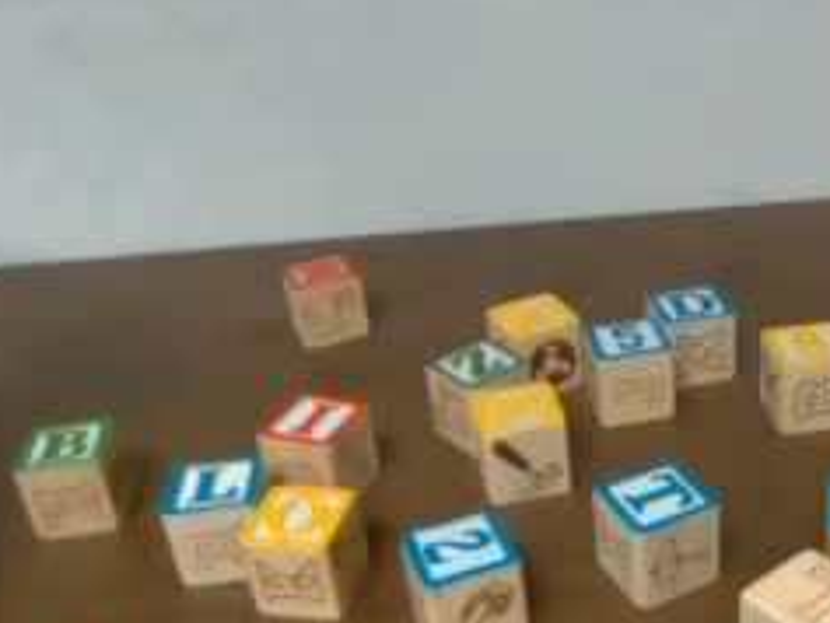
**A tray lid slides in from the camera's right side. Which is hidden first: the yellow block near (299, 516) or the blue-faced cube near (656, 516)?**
The blue-faced cube

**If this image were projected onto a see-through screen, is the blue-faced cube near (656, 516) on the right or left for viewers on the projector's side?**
Right

